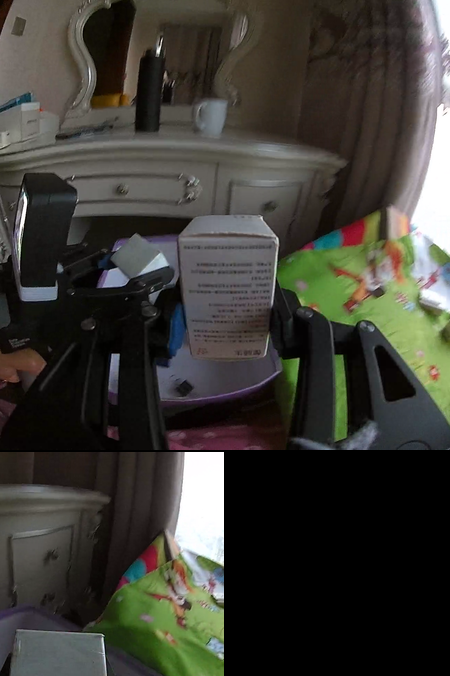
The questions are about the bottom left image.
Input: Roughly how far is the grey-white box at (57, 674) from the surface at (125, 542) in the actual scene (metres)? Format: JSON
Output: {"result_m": 0.575}
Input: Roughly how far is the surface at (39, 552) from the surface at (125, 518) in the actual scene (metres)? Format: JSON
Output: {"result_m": 0.292}
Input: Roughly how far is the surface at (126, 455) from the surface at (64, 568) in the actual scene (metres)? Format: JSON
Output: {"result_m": 0.384}
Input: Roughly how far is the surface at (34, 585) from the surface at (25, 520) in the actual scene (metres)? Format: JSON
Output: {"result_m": 0.153}
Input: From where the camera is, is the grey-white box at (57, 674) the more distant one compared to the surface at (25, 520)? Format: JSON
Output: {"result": false}
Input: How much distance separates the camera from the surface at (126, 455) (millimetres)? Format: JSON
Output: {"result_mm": 568}
